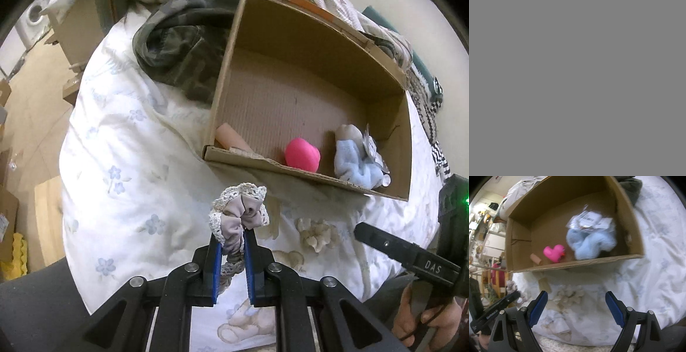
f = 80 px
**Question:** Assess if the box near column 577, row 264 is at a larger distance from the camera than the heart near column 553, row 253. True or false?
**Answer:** False

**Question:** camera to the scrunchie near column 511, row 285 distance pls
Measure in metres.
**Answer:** Approximately 0.156 m

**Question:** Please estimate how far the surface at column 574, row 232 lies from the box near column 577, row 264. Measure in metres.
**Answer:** Approximately 0.084 m

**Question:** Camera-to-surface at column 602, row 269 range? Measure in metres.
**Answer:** Approximately 0.153 m

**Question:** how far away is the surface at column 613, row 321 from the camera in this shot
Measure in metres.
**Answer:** Approximately 0.134 m

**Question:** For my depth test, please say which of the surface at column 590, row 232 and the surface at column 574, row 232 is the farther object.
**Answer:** The surface at column 574, row 232

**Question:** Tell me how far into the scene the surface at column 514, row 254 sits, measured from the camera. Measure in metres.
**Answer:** Approximately 0.198 m

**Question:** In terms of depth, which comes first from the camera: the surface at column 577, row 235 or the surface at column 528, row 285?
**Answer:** The surface at column 577, row 235

